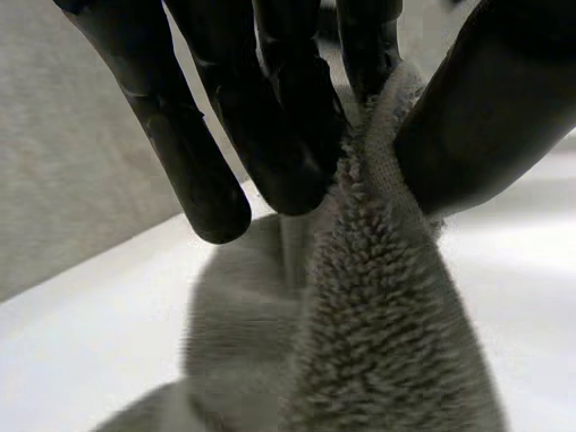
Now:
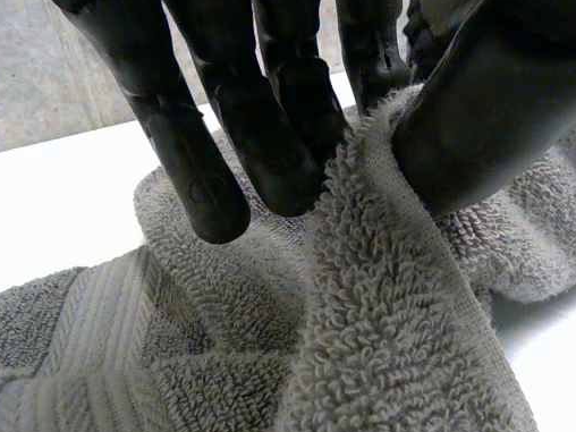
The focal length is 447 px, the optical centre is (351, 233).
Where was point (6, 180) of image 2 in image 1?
[83, 294]
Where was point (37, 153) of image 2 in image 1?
[103, 262]
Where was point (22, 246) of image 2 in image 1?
[107, 355]
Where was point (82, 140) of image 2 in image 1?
[137, 242]
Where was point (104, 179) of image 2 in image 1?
[163, 279]
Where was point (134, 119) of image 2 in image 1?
[178, 213]
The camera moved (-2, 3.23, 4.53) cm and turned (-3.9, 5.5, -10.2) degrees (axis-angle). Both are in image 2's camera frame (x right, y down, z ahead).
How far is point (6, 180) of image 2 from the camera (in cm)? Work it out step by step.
Match in image 1: (83, 294)
Lens distortion: small
With the camera's turn undone = (83, 294) rotated by (3.9, -5.5, 10.2) degrees = (18, 211)
Shift in y = 211 - 180 = 31 px
Pixels from centre = 211 - 233 = -22 px
Depth = (focal length × move down - pixels from centre × move ahead) / shift = (447 × 3.23 - (-22) × 4.53) / 31 = (1443.81 - (-99.66)) / 31 = 1543.47 / 31 = 49.8 cm
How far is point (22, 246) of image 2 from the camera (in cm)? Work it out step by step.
Match in image 1: (107, 355)
Lens distortion: small
With the camera's turn undone = (107, 355) rotated by (3.9, -5.5, 10.2) degrees = (36, 279)
Shift in y = 279 - 246 = 33 px
Pixels from centre = 279 - 233 = 46 px
Depth = (focal length × move down - pixels from centre × move ahead) / shift = (447 × 3.23 - 46 × 4.53) / 33 = (1443.81 - 208.38) / 33 = 1235.43 / 33 = 37.4 cm
